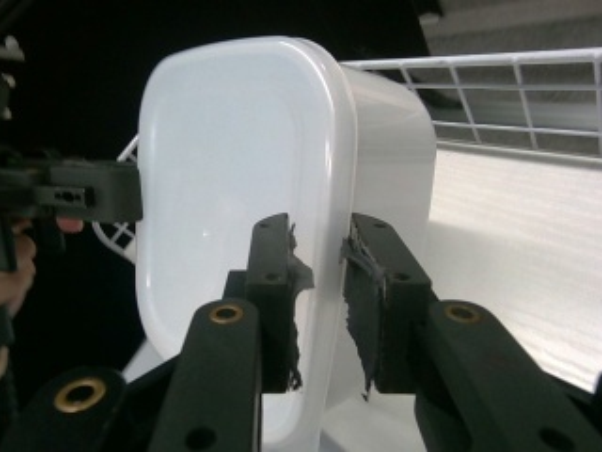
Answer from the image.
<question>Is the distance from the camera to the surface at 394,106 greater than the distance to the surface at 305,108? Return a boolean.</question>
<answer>true</answer>
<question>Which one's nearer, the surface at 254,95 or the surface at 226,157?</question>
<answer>the surface at 254,95</answer>
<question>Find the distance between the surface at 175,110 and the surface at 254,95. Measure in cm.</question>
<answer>~5 centimeters</answer>
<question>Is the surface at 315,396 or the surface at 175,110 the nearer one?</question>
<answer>the surface at 315,396</answer>
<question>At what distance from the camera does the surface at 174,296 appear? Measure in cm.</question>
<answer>~18 centimeters</answer>
